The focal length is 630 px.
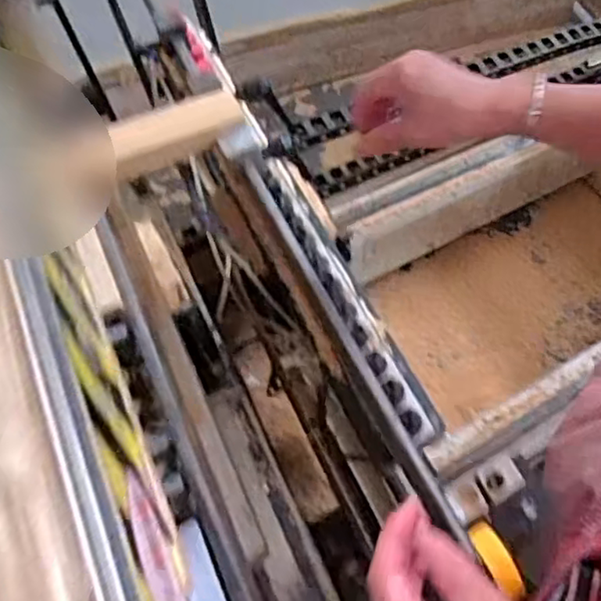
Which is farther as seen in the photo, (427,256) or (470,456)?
(427,256)

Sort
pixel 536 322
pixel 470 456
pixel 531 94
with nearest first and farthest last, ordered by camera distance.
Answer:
pixel 531 94, pixel 470 456, pixel 536 322

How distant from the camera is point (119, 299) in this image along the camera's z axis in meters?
0.551

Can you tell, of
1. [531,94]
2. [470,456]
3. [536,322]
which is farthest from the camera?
[536,322]

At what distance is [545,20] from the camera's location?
74.80 inches

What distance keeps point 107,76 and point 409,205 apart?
0.640m

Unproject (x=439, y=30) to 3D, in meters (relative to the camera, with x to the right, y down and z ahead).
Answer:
(0.441, -0.856, 1.842)

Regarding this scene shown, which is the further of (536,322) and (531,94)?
(536,322)

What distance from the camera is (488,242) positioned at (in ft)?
5.150

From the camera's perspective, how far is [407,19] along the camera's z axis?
5.780 ft

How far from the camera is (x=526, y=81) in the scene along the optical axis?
0.420 meters

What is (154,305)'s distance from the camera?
0.699m

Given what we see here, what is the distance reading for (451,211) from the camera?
4.728 feet

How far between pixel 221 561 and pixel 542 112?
1.218 ft

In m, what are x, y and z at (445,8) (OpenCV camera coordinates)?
(0.439, -0.888, 1.749)

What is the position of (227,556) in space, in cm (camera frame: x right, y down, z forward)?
(-3.7, 16.3, 47.0)

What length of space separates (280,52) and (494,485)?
58.70 inches

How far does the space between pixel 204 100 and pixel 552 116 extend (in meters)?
0.332

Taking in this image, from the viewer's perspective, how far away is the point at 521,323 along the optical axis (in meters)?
1.477

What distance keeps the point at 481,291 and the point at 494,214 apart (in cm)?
20.0

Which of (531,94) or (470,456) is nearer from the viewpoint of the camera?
(531,94)

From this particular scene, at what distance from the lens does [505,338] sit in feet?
4.811

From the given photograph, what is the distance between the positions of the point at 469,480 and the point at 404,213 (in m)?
0.929
